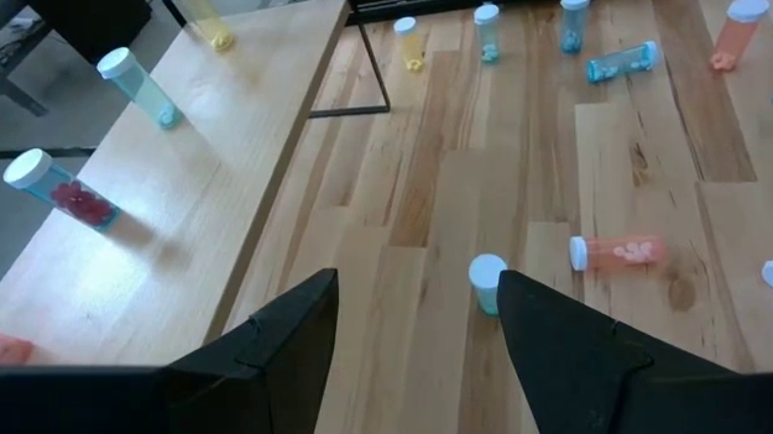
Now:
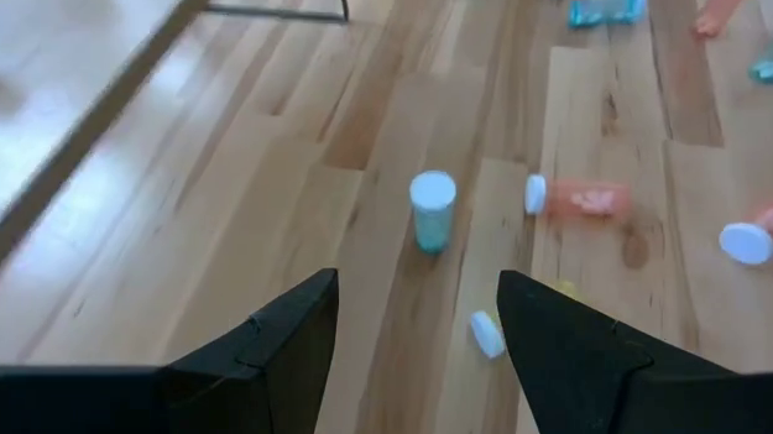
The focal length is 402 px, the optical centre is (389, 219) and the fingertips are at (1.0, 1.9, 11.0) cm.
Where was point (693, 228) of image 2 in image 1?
[735, 263]
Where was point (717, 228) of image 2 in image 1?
[759, 262]
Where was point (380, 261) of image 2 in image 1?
[451, 328]
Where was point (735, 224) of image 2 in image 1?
out of view
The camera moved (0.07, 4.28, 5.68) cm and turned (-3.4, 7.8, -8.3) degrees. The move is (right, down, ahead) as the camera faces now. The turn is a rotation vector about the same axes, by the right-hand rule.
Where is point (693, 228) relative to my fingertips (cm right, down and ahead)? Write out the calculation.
Same point in image 1: (735, 263)
Lens distortion: small
With the camera's turn undone = (735, 263) rotated by (3.4, -7.8, 8.3) degrees = (640, 277)
Shift in x = 640 - 693 = -53 px
Pixels from centre = 640 - 389 = 251 px
Depth = (focal length * move right - pixels from centre * move ahead) / shift = (402 * 0.07 - 251 * 5.68) / (-53) = (28.14 - 1425.68) / (-53) = -1397.54 / (-53) = 26.4 cm
Right of the camera ~ 20.2 cm
Down from the camera ~ 0.6 cm
Offset = (right, down, depth) - fingertips = (20.2, 0.6, 26.4) - (1.0, 1.9, 11.0) = (19.2, -1.3, 15.4) cm
Between the fingers? no
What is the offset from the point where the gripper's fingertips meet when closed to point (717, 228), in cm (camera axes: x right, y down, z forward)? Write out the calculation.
Same point in image 1: (759, 262)
Lens distortion: small
With the camera's turn undone = (759, 262) rotated by (3.4, -7.8, 8.3) degrees = (660, 278)
Shift in x = 660 - 717 = -57 px
Pixels from centre = 660 - 389 = 271 px
Depth = (focal length * move right - pixels from centre * move ahead) / shift = (402 * 0.07 - 271 * 5.68) / (-57) = (28.14 - 1539.28) / (-57) = -1511.14 / (-57) = 26.5 cm
Right of the camera ~ 21.9 cm
Down from the camera ~ 0.6 cm
Offset = (right, down, depth) - fingertips = (21.9, 0.6, 26.5) - (1.0, 1.9, 11.0) = (20.9, -1.3, 15.5) cm
Between the fingers? no
